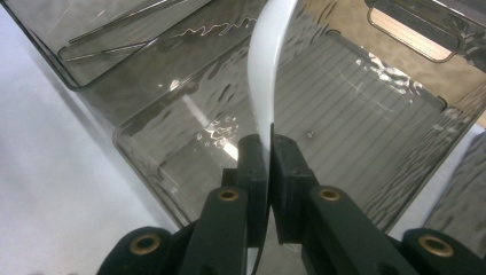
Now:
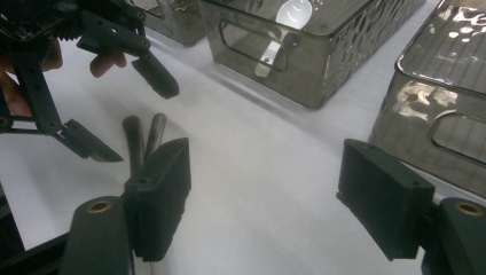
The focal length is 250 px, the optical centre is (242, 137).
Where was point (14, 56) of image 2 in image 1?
out of view
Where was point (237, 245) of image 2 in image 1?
out of view
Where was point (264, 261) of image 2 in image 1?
out of view
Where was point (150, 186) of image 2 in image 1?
on the gripper
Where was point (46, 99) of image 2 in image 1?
moved
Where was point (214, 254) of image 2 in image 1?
out of view
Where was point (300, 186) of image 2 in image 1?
out of view
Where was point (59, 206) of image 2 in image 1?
out of view
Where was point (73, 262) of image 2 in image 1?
on the gripper
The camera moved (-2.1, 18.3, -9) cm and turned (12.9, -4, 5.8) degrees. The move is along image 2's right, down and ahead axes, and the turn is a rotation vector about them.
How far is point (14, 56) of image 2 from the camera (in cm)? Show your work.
Match in image 1: out of view, so can't triangulate
Depth ≈ 14.3 cm
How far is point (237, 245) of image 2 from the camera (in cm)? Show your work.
Match in image 1: out of view, so can't triangulate
Depth ≈ 17.0 cm
